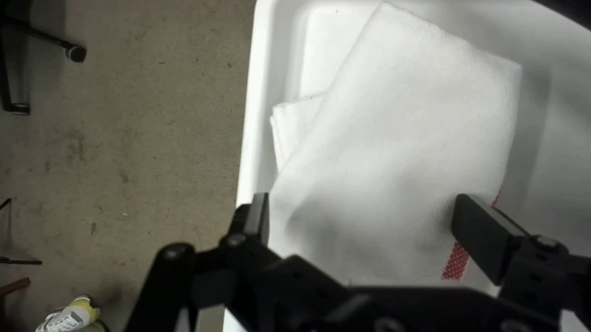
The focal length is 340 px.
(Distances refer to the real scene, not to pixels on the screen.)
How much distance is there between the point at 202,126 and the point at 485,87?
3.558ft

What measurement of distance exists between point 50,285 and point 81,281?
0.211 m

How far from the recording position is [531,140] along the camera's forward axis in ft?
0.570

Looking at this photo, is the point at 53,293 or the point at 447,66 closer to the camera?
the point at 447,66

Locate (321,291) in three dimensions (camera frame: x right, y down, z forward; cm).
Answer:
(0.6, 3.1, 8.5)

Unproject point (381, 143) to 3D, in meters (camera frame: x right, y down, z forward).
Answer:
(0.040, -0.011, 0.159)

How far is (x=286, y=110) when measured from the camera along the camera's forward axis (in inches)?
7.60

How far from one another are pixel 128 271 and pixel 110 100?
2.182ft

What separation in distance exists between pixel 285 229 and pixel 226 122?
38.60 inches

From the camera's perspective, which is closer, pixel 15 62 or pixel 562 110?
pixel 562 110

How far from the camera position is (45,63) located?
56.31 inches

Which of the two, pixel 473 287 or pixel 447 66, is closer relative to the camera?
pixel 447 66

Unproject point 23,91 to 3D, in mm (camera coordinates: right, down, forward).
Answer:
(-1200, -329, 1499)

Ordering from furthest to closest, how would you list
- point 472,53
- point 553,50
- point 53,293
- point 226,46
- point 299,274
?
point 53,293 → point 226,46 → point 553,50 → point 472,53 → point 299,274

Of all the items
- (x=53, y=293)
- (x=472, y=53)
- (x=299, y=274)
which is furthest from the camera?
(x=53, y=293)

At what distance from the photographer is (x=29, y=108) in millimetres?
1490

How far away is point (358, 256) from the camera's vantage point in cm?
16.5

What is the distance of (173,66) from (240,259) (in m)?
1.200

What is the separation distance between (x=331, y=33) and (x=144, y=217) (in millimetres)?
1244

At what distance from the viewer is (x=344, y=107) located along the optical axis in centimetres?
15.7

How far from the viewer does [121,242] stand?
1.321m

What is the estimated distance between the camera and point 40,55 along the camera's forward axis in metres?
1.440

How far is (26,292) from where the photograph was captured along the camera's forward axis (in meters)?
1.586
